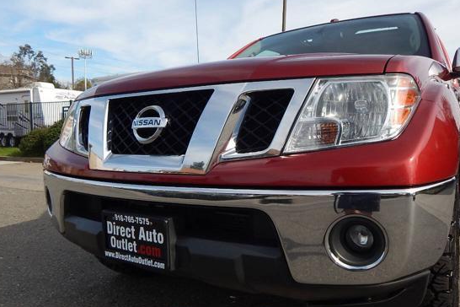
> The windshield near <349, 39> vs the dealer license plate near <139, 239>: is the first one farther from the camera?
Yes.
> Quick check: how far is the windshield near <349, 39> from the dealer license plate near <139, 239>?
Estimated: 188.4 centimeters.
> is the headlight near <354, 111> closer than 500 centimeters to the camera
Yes.
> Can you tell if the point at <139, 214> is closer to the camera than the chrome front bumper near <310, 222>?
No.
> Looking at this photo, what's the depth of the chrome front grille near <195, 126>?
Roughly 218.2 centimeters from the viewpoint.
